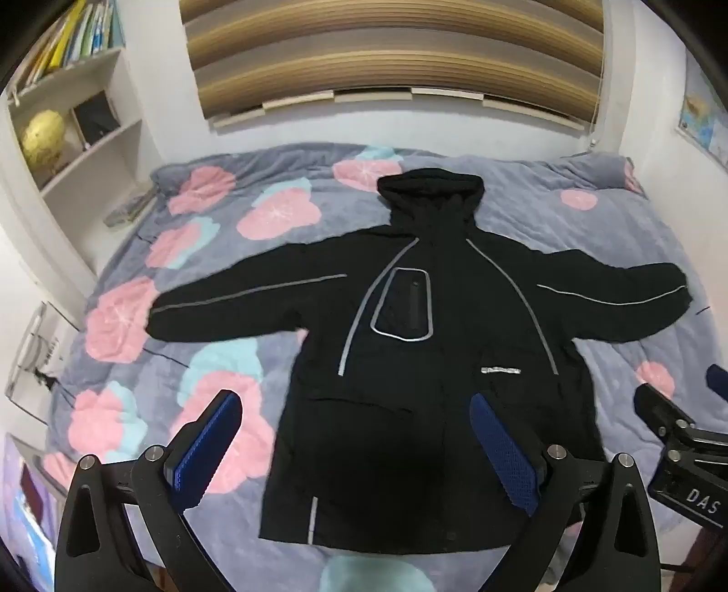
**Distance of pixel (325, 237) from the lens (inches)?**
26.4 in.

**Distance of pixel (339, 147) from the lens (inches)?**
35.8 in.

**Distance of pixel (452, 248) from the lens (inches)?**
24.1 in.

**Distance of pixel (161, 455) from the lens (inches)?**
2.5 in.

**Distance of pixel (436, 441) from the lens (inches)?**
14.5 in.

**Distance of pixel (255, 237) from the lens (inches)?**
27.5 in.

